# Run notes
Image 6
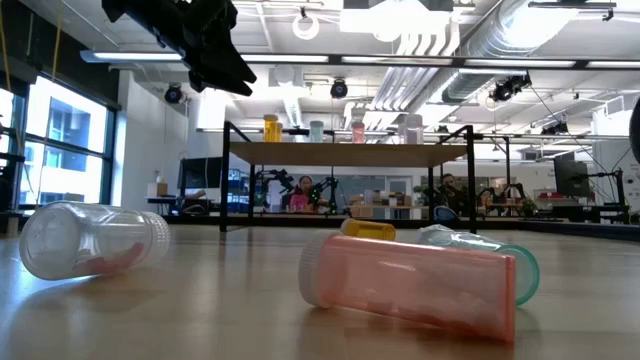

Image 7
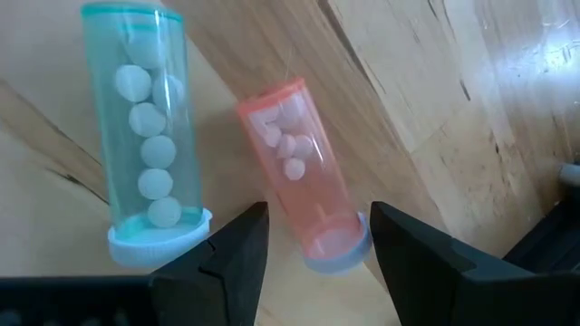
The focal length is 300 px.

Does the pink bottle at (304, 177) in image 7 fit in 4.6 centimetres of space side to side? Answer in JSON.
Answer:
{"result": true}
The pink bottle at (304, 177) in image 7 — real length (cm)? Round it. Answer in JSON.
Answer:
{"result_cm": 6}
